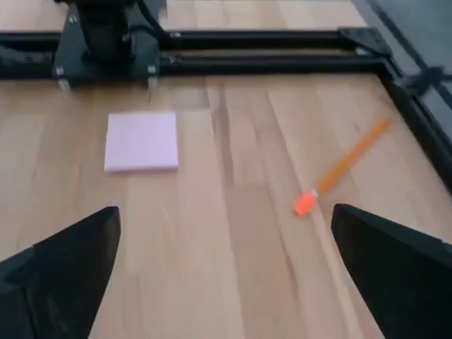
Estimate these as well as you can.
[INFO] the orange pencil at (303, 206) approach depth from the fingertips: 169 millimetres.
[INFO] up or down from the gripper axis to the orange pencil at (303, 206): Down.
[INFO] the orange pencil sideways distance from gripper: 88 millimetres to the right.
